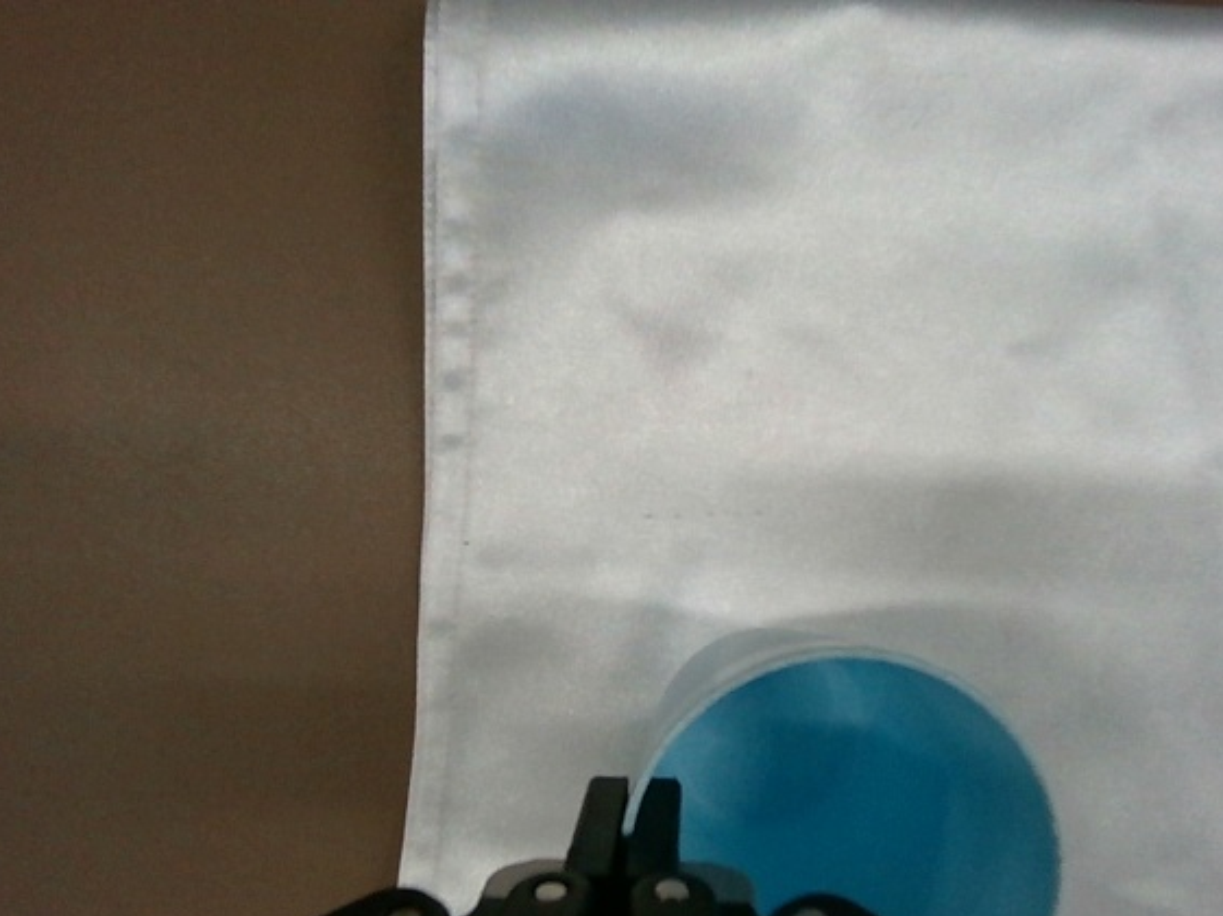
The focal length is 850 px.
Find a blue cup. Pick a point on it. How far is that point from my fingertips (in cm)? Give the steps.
Where the fingertips would meet: at (631, 852), depth: about 16.4 cm
Blue cup: at (844, 773), depth: about 23.1 cm
Forward = object depth - fingertip depth = 23.1 - 16.4 = 6.7 cm
Right of the fingertips: about 5.4 cm
Down from the fingertips: about 0.4 cm
Distance = sqrt(forward^2 + right^2 + down^2) = sqrt(6.7^2 + 5.4^2 + 0.4^2) = 8.6 cm
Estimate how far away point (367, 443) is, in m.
0.238
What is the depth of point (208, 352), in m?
0.234
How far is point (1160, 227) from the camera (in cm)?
24.1
